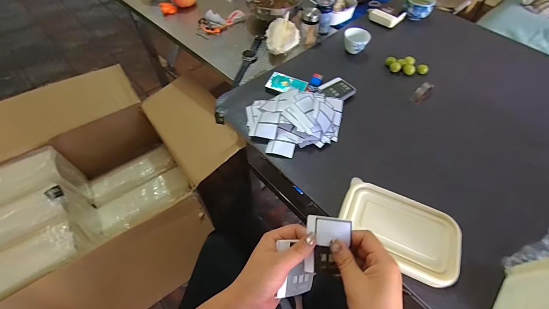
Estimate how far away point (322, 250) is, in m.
0.30
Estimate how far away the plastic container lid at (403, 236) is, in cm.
42.3
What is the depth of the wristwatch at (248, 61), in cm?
65.2
